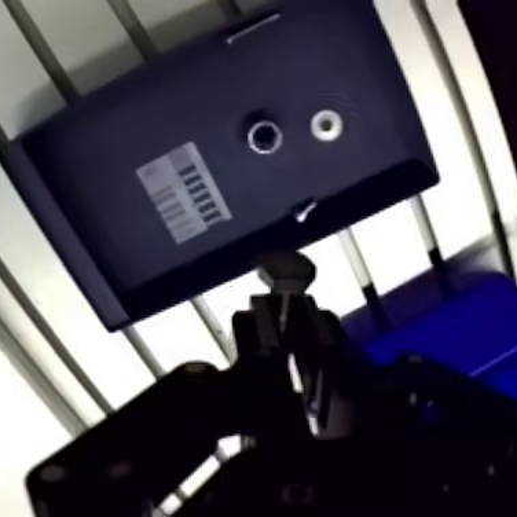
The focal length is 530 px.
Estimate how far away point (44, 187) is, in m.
0.27
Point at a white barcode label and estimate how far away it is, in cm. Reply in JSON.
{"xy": [183, 193], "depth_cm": 29.5}
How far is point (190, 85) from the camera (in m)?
0.27
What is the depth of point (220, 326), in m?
0.34
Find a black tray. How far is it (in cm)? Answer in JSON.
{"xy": [91, 165], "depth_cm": 28.9}
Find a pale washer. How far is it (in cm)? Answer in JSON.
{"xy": [326, 125], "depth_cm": 27.8}
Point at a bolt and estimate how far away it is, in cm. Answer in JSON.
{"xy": [285, 266], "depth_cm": 17.0}
